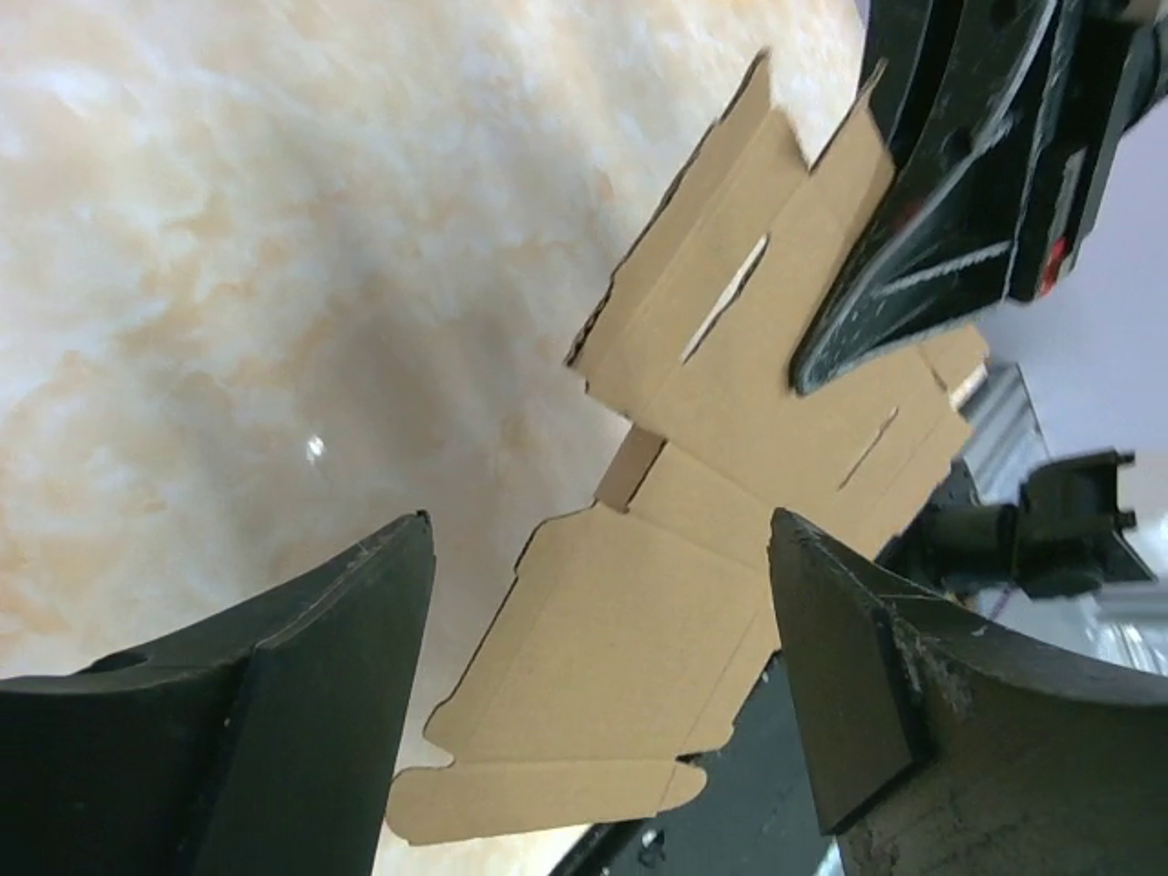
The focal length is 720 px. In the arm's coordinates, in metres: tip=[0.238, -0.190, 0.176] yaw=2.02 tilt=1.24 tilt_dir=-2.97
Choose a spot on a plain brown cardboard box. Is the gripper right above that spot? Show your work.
Plain brown cardboard box: pixel (630, 639)
Where the gripper would land: (333, 578)
Gap right in the image ≈ 0.065 m
Gap up in the image ≈ -0.022 m
Image right, in the arm's axes = (cos(yaw), sin(yaw)) = (cos(2.02), sin(2.02)) = (-0.434, 0.901)
Image up, in the arm's axes = (-sin(yaw), cos(yaw)) = (-0.901, -0.434)
Move = gap right × image right + gap up × image up = 0.065 × (-0.434, 0.901) + (-0.022) × (-0.901, -0.434) = (-0.008, 0.068) m
Target = tip + move = (0.238, -0.190) + (-0.008, 0.068) = (0.230, -0.122) m
Distance to move = √((-0.008)² + 0.068²) = 0.068 m
Lined up (within 0.02 m)? 0.068 ≥ 0.02, so no
